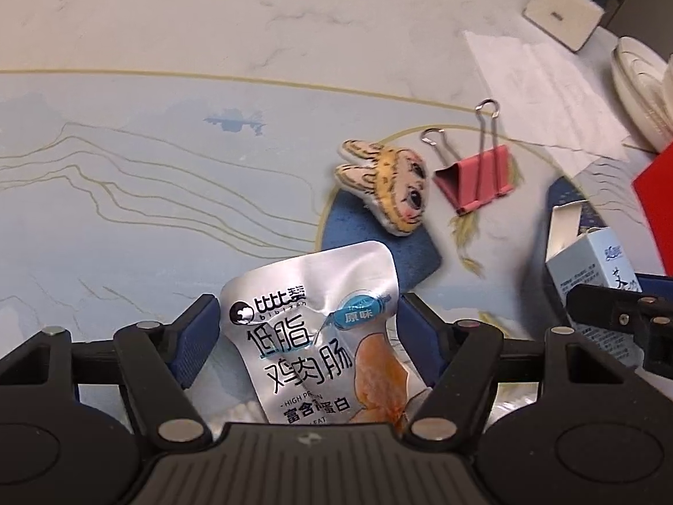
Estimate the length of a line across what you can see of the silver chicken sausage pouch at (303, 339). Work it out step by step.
Real size ≈ 5.6 cm
Edge pixels: (234, 346), (386, 331)
Size in pixels = √((386 - 234)² + (346 - 331)²) = 153 px
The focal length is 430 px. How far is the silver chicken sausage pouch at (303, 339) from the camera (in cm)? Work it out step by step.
Distance = focal length · real size / size in pixels = 430 · 5.6 / 153 = 15.7 cm
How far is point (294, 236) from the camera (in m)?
0.23
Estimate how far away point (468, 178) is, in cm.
25.2
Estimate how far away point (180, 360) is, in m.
0.10
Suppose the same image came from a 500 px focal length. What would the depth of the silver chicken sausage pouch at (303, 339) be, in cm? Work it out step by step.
Distance = focal length · real size / size in pixels = 500 · 5.6 / 153 = 18.3 cm
